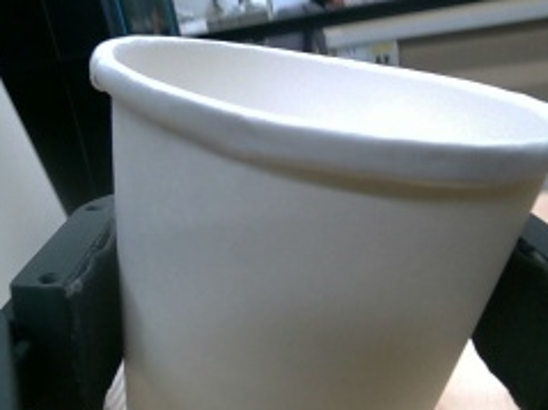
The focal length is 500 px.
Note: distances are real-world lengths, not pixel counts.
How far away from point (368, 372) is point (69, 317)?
4.0 cm

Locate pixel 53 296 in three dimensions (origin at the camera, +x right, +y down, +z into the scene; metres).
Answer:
(-0.030, 0.012, 0.066)

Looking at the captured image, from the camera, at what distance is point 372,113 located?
0.118m

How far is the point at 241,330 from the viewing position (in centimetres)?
6.3

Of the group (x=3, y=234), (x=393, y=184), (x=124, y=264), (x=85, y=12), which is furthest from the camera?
(x=85, y=12)

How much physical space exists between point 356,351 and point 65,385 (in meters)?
0.041

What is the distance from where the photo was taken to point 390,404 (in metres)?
0.071

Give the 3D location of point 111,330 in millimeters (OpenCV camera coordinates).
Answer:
(-26, 20, 79)

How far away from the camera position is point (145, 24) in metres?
1.634

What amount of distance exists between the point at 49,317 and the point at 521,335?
70mm

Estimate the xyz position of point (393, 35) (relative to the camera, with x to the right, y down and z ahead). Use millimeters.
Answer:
(329, -471, 1389)

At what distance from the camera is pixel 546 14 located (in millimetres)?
1284

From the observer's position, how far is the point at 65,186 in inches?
57.36

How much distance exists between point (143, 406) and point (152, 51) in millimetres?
62

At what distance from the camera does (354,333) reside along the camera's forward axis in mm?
62

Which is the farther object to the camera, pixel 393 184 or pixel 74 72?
pixel 74 72

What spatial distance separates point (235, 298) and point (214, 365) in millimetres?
12

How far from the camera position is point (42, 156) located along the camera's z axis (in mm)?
1430

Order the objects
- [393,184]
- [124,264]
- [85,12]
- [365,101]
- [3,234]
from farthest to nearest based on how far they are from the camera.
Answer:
[85,12], [3,234], [365,101], [124,264], [393,184]

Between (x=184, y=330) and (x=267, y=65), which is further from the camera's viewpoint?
(x=267, y=65)

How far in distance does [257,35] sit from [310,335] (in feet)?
3.590

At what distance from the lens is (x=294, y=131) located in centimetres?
5.0

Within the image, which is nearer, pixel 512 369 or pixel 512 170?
pixel 512 170
